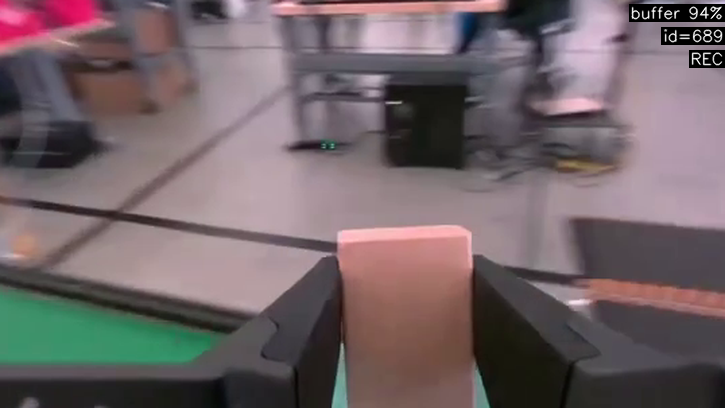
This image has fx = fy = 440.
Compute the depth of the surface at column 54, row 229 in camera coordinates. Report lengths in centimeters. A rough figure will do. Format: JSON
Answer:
{"answer_cm": 205}
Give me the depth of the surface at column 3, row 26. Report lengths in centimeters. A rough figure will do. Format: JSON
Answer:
{"answer_cm": 209}
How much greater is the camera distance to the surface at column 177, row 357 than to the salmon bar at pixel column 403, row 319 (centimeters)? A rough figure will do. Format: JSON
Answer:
{"answer_cm": 30}
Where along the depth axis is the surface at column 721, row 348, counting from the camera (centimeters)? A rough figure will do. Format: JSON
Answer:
{"answer_cm": 139}
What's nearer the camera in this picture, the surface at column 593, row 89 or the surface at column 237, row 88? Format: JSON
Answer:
{"answer": "surface at column 593, row 89"}
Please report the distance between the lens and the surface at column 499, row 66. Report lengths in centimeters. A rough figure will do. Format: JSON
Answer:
{"answer_cm": 252}
